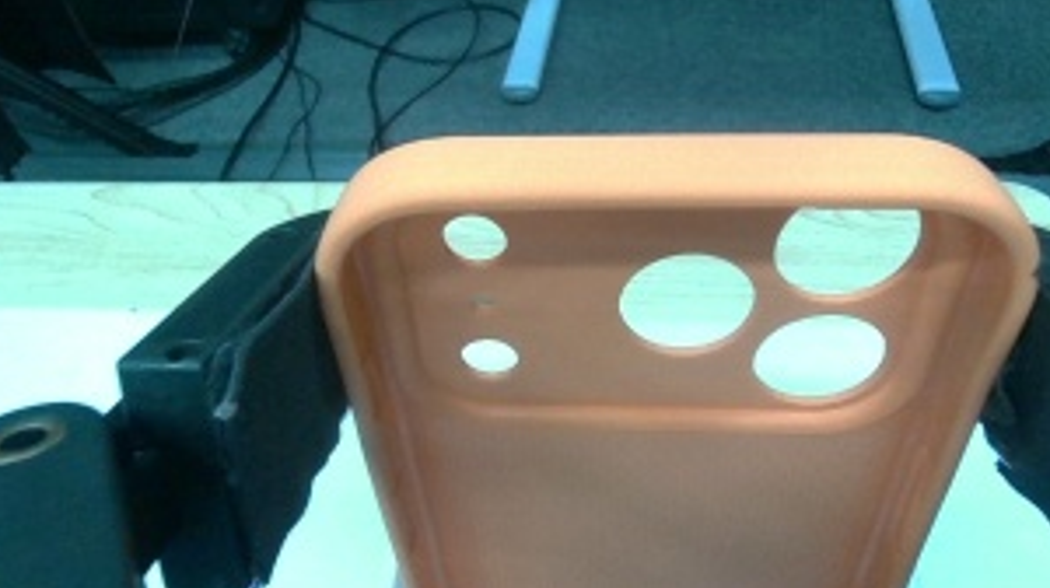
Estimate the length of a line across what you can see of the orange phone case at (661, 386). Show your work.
Actual span: about 7.0 cm
Endpoints: (348, 386), (988, 386)
Apparent span = 988 - 348 = 640 px
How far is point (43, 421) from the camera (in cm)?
6.3
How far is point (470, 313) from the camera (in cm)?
8.6
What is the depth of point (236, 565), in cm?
6.9
